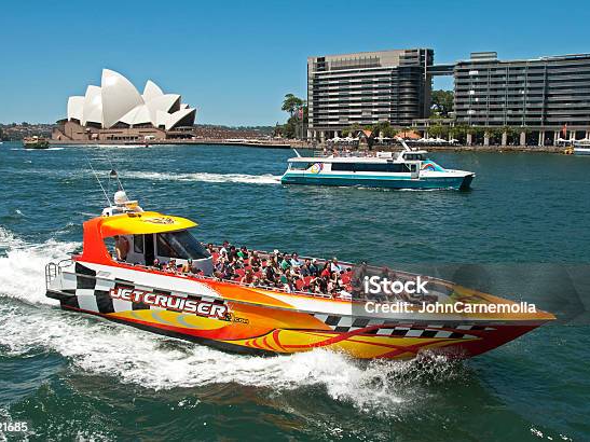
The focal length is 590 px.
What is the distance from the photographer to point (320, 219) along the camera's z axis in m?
37.0

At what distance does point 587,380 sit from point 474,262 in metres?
11.5

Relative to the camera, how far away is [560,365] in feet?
45.5

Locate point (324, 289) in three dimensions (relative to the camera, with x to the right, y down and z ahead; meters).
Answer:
(0.66, 1.55, 13.31)

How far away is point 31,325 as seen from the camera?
16201 mm

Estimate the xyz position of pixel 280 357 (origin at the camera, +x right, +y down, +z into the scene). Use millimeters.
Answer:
(-316, 3078, 13272)

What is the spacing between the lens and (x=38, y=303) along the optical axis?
17746mm

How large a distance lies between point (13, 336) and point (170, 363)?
4921 mm

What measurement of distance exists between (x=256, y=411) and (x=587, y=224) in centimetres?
2899

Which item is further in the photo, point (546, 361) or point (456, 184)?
point (456, 184)

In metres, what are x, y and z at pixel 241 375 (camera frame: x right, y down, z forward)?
(-1.18, 3.40, 12.92)

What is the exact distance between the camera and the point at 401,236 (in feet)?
102

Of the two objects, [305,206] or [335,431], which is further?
[305,206]

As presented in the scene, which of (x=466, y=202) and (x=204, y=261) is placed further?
(x=466, y=202)

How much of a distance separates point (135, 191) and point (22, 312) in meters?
37.2

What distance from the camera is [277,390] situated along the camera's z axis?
40.2 ft

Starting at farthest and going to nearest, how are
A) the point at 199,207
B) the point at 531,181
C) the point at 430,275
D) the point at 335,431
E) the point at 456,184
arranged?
the point at 531,181 → the point at 456,184 → the point at 199,207 → the point at 430,275 → the point at 335,431

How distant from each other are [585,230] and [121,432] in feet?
95.5

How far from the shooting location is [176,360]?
44.8 feet

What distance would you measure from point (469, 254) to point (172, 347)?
1611 centimetres

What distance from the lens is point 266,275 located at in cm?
1422

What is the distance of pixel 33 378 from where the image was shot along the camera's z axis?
13075mm

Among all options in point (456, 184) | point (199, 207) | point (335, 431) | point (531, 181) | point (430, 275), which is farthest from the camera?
point (531, 181)
